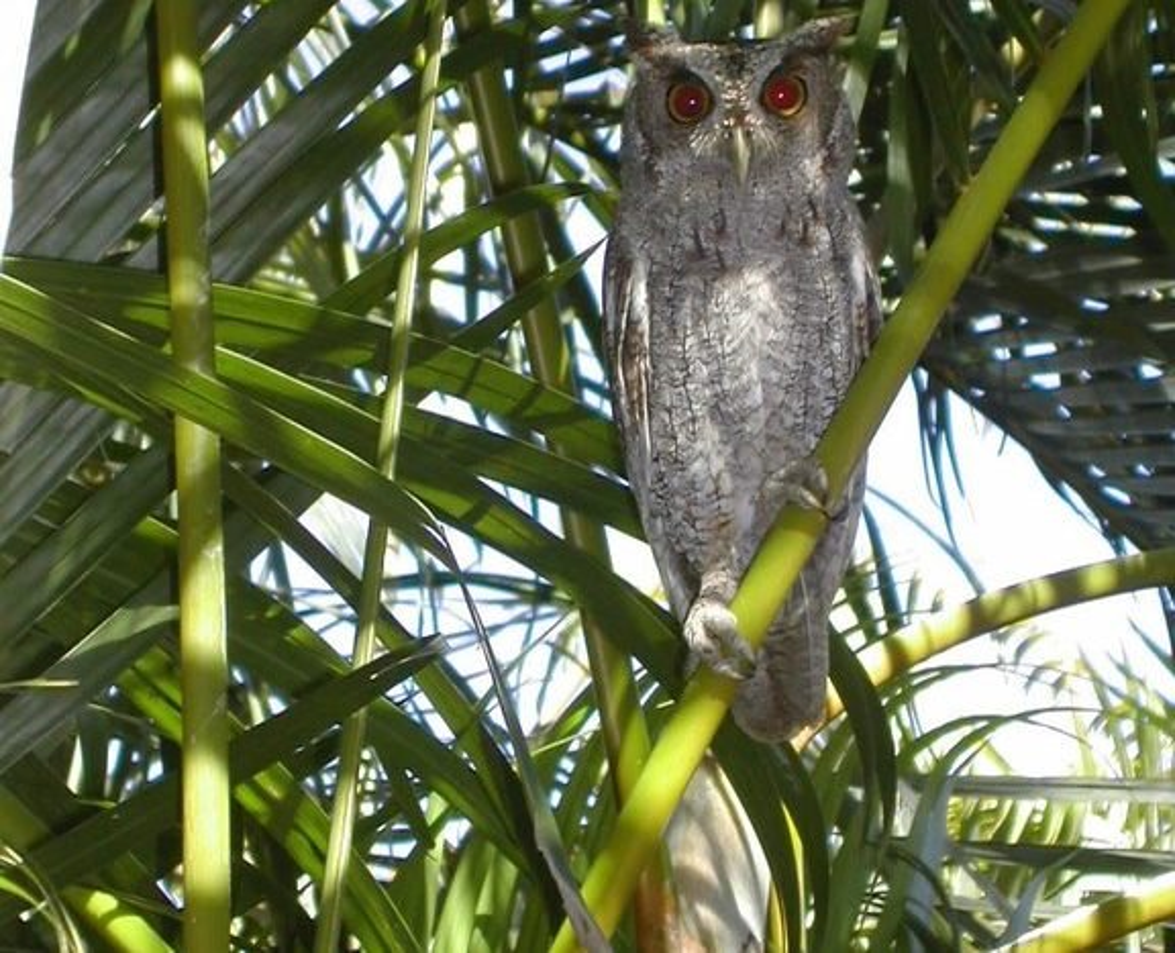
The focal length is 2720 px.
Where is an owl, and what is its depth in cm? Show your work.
Position in the image: (739, 333)
Edge pixels: (733, 45), (757, 737)
Size in the image = √((757 − 733)² + (737 − 45)²) = 692 px
Actual size ≈ 21.0 cm
Distance = focal length × actual size ÷ size in the image = 2720 × 21.0 ÷ 692 = 82.5 cm
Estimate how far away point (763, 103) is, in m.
0.829
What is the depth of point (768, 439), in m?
0.833
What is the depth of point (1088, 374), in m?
0.875
